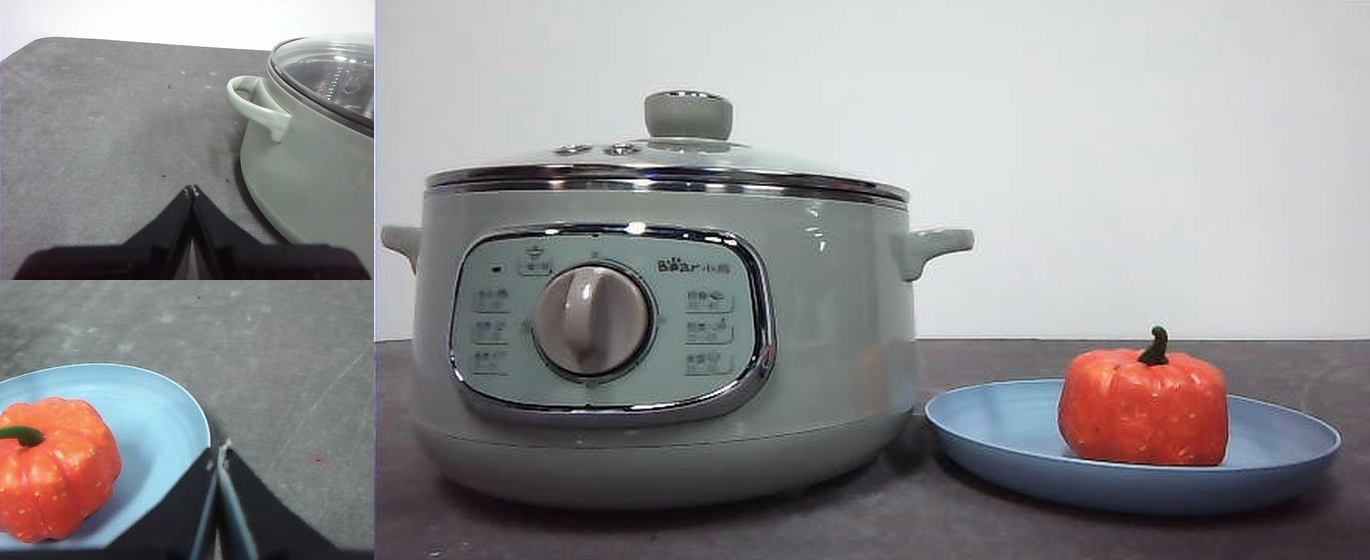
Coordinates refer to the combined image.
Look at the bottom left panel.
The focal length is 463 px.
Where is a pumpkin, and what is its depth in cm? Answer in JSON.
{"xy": [41, 468], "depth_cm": 23.1}
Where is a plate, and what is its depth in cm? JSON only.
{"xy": [158, 414], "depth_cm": 33.5}
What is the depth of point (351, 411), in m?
0.332
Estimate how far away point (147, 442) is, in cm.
31.7
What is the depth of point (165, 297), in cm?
51.8
